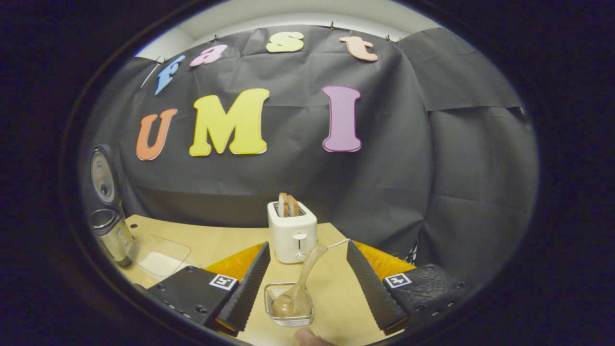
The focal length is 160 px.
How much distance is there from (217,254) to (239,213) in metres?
0.233

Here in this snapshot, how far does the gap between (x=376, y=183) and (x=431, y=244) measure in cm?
43.6

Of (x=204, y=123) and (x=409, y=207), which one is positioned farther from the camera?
(x=409, y=207)

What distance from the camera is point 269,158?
0.561 meters

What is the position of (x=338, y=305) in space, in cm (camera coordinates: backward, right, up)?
(-24.3, 7.4, -28.9)

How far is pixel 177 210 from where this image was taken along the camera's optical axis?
572mm

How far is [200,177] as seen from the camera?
554 millimetres

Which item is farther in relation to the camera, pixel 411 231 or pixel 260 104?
pixel 411 231

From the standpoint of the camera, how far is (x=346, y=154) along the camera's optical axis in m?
0.576

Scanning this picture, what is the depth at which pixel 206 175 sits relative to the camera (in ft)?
1.826

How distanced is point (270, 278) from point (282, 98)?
0.683 metres

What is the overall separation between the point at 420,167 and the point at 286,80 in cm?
71.8

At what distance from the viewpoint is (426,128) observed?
0.514 m

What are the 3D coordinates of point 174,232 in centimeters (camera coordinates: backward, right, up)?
(-48.8, -56.9, -22.5)

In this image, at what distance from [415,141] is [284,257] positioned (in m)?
0.725

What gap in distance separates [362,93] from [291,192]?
55.3 centimetres

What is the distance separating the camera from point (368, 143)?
57.6 centimetres

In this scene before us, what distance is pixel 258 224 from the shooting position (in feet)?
2.105

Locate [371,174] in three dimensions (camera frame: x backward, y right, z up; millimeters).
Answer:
(-610, 281, 62)

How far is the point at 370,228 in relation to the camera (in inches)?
25.07
